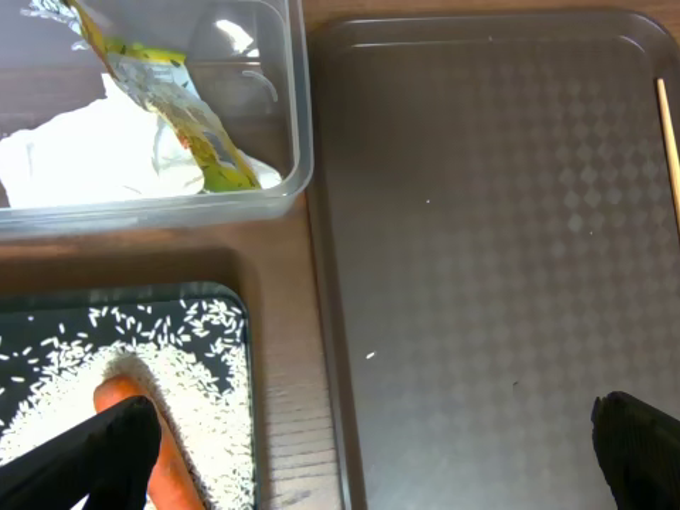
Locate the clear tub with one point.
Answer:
(119, 214)

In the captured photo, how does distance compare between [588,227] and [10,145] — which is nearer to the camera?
[10,145]

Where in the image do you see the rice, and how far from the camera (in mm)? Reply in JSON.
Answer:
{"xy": [190, 383], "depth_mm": 304}

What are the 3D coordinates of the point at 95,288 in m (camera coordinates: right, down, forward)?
(-0.157, 0.021, 0.310)

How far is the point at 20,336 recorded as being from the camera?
30.3 centimetres

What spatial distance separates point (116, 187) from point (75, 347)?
105mm

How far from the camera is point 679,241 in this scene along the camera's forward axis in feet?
1.097

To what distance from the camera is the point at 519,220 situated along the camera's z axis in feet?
1.082

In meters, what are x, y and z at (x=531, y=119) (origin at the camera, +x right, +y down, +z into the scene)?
(0.146, -0.103, 0.338)

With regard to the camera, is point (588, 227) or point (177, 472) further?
point (588, 227)

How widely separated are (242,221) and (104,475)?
0.812 ft

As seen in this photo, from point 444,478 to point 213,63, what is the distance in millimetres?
328

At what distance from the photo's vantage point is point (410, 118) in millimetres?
333

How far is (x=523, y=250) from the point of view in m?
0.328

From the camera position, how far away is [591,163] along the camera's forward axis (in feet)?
1.107

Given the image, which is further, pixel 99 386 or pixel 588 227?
pixel 588 227

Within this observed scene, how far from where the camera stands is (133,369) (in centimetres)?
30.3

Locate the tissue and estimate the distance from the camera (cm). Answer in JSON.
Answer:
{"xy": [77, 156], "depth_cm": 31.1}

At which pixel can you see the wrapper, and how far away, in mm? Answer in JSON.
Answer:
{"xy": [183, 121], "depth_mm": 275}

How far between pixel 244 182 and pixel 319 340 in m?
0.116

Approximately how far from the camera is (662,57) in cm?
34.5
